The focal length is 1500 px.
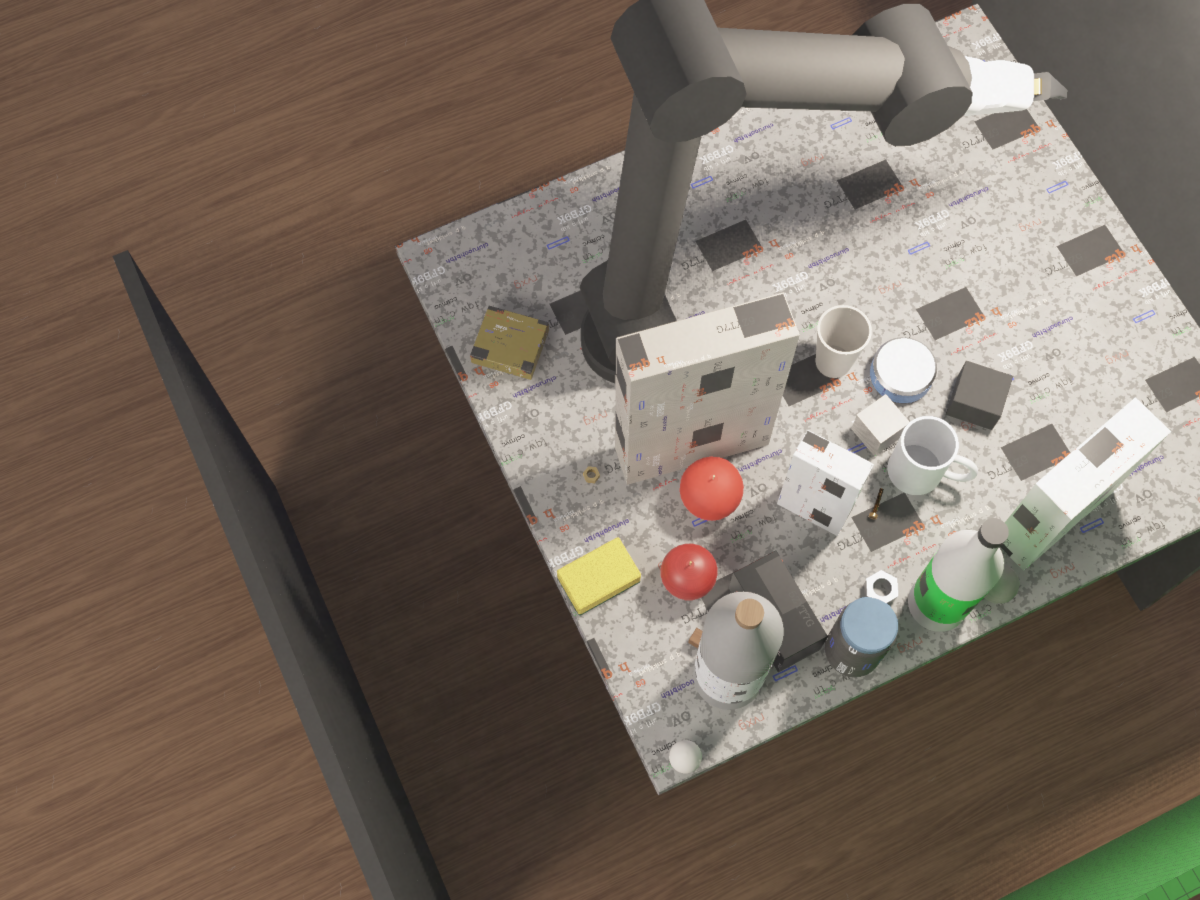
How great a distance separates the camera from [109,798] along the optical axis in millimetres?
2474

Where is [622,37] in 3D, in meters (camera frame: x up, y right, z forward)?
(0.402, 0.022, 1.460)

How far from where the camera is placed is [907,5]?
1572 millimetres

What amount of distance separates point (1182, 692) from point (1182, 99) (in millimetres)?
1103

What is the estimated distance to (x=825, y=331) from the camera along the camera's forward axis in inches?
78.40

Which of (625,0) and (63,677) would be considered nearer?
(63,677)

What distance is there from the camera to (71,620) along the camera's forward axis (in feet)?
8.47

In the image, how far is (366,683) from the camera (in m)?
2.54

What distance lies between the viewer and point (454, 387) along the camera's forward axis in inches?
107.59

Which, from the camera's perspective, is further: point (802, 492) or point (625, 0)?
point (625, 0)

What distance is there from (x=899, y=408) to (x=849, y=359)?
114 millimetres

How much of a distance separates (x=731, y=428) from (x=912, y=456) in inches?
10.46

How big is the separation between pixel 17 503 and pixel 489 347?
1.12 meters

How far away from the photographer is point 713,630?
5.399 ft

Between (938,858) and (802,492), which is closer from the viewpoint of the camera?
(802,492)

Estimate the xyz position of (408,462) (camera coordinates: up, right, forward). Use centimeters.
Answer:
(-2.2, -34.3, 268.2)

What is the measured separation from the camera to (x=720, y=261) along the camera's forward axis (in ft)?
6.84
